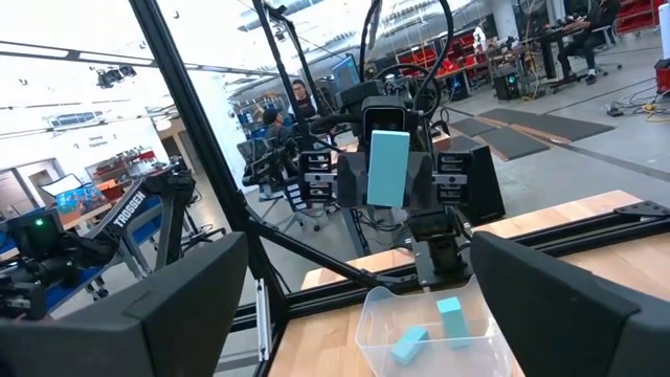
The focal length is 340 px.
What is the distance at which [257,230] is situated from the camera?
0.67m

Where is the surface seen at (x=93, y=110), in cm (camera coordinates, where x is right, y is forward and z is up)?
(-335.9, 470.6, 104.9)

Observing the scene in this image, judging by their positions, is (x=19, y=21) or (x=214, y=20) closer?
(x=19, y=21)

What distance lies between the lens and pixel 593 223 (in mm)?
624

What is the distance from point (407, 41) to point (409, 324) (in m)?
5.26

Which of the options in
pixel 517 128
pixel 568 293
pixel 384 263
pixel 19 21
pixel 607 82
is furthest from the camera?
pixel 607 82

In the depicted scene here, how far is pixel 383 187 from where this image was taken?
27.3 centimetres

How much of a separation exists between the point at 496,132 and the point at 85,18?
4990 millimetres

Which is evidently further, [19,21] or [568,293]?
[19,21]

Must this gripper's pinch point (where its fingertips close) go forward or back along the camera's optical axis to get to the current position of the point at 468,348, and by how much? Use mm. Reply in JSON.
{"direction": "forward", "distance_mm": 301}

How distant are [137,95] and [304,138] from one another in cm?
400.9

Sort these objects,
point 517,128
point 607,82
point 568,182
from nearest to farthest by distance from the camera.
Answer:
point 568,182, point 517,128, point 607,82

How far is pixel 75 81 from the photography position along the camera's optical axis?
4527mm

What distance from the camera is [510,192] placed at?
9.357 feet

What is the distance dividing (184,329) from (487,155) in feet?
8.37

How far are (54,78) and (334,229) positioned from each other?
13.918 ft

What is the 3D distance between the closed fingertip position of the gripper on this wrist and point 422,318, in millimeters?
491

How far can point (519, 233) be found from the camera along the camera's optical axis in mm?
702

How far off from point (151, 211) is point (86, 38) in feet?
6.26

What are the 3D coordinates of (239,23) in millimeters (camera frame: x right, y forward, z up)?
(-1346, 4808, 2306)

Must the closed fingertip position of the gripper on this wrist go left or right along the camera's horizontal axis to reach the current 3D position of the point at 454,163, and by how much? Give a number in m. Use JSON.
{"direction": "right", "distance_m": 0.123}

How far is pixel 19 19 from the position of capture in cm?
306.9

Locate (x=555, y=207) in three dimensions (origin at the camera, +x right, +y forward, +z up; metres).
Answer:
(0.494, 0.751, -0.050)

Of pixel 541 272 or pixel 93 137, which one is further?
pixel 93 137

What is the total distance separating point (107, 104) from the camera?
481.1 cm

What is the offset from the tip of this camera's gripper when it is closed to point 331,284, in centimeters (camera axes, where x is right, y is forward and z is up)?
(-1.6, 63.5, -19.8)

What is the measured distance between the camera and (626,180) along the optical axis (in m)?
2.40
